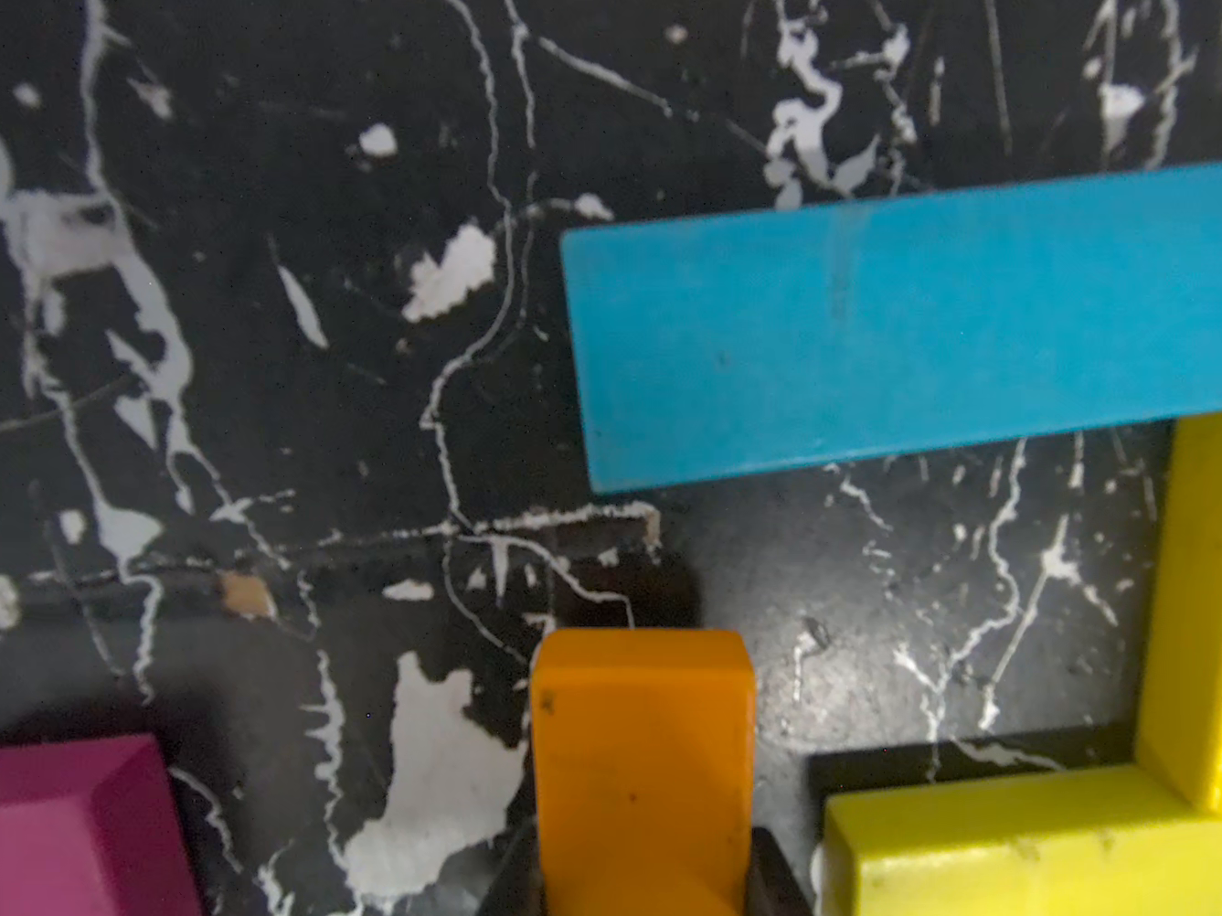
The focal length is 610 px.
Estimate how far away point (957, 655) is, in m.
0.10
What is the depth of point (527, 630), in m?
0.09
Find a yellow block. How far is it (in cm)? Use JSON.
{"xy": [1055, 880], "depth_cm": 9.5}
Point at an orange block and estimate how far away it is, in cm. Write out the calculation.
Pixel: (641, 697)
Edges: (540, 852), (749, 852)
Span in the image = 749 - 540 = 209 px
Actual span ≈ 2.7 cm
Distance = focal length × actual span / span in the image = 610 × 2.7 / 209 = 7.9 cm
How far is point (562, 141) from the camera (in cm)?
8.0
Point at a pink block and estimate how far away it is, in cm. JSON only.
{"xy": [26, 861], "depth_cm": 8.0}
